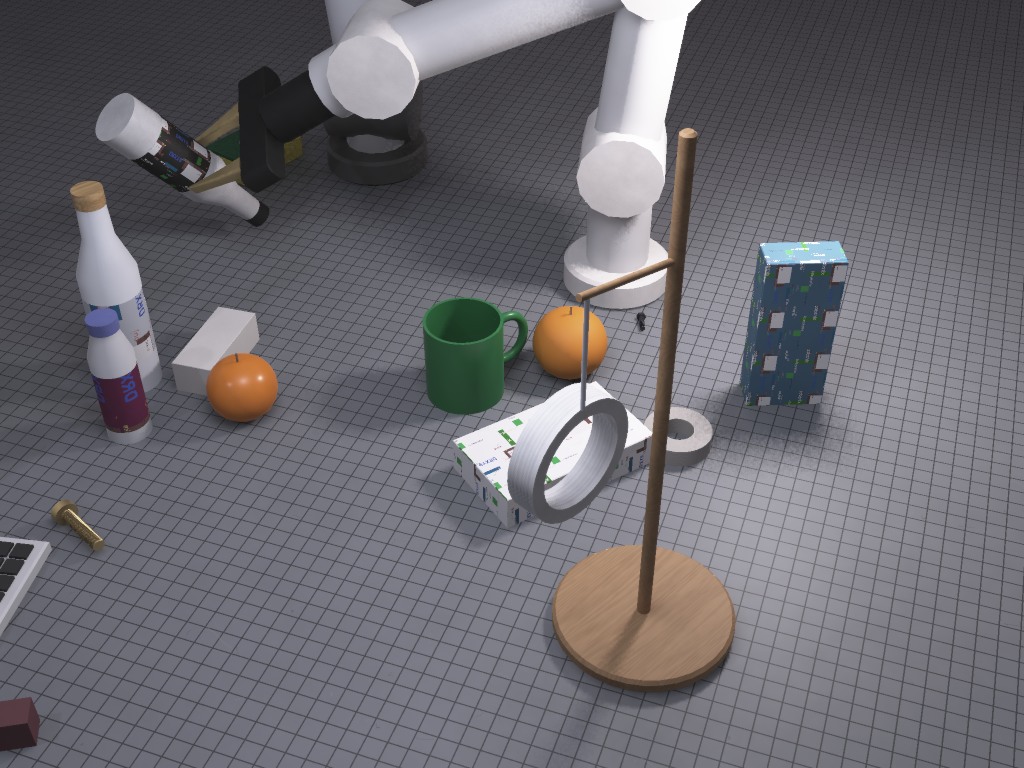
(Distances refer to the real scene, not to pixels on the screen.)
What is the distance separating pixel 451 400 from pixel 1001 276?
689mm

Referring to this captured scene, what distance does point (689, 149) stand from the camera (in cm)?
77.6

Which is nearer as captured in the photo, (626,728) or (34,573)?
(626,728)

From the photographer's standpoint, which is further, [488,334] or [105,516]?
[488,334]

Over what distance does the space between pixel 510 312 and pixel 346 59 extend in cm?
31.1

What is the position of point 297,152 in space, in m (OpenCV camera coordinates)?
(-0.293, -0.317, 1.696)

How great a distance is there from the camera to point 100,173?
167.3 cm

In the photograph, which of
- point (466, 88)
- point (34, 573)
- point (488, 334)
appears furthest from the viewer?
point (466, 88)

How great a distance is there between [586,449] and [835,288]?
413mm

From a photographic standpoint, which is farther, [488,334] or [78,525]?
[488,334]

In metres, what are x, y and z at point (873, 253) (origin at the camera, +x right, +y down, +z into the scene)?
(0.440, -0.159, 1.511)

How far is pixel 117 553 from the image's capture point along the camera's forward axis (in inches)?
44.39

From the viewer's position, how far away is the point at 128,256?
48.49 inches

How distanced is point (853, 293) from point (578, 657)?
64.0 centimetres

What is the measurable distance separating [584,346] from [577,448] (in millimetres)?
395

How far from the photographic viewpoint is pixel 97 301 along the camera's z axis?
1.228 metres

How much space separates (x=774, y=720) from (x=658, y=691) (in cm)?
9.4

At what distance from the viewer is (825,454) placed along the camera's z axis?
4.029 feet

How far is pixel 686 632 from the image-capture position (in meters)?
1.036

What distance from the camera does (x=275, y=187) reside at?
1642 millimetres

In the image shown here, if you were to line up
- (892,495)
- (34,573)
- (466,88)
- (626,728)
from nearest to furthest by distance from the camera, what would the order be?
1. (626,728)
2. (34,573)
3. (892,495)
4. (466,88)

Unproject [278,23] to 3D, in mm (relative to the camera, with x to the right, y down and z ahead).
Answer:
(-389, -600, 2064)

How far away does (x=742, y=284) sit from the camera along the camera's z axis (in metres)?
1.460
